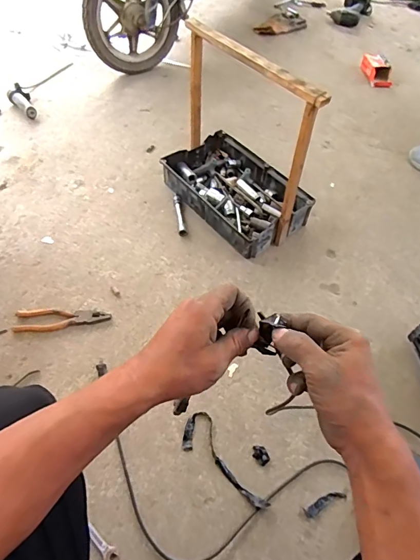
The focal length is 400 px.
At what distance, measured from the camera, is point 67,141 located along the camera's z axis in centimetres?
111.1

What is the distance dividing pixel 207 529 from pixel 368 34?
1.67 meters

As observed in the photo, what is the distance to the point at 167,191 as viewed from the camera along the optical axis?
3.308ft

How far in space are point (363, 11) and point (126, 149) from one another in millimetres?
1156

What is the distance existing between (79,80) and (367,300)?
1.10 meters

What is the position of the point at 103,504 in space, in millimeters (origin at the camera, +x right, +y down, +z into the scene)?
(-168, 356, 626)

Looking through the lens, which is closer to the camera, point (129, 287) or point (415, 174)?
point (129, 287)

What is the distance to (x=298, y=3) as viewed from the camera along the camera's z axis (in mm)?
1570

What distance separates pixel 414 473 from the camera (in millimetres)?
291

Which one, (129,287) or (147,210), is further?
(147,210)

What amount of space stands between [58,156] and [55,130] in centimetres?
11.2

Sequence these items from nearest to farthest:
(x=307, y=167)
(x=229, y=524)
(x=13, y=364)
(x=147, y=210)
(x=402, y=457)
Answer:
(x=402, y=457) → (x=229, y=524) → (x=13, y=364) → (x=147, y=210) → (x=307, y=167)

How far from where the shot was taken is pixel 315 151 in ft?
3.64

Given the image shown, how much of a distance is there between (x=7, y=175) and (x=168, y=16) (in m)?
0.70

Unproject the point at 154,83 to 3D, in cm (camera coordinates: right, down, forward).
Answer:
(-17.8, -62.7, 126.1)

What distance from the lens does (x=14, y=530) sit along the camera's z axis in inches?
11.71

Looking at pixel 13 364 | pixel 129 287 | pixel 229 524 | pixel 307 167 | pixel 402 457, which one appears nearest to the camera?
pixel 402 457

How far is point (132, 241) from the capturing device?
36.41 inches

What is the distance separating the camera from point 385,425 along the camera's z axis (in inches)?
12.04

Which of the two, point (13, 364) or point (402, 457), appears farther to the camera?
point (13, 364)

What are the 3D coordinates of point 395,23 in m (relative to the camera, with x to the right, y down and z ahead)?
(0.723, -0.999, 1.540)

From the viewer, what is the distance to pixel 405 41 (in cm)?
146.0

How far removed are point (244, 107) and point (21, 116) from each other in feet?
2.19
